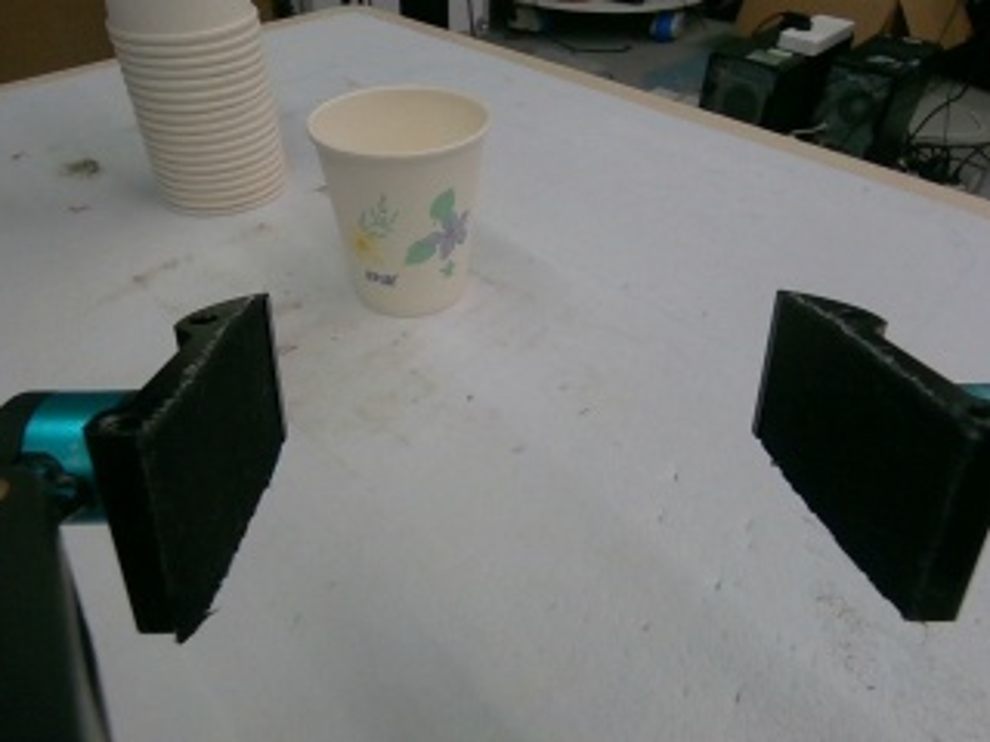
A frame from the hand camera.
Set the gripper width for the single cup: how wide is it?
0.058 meters
How long is the single cup physically?
0.096 meters
How far does the camera sit from the single cup?
0.255 meters
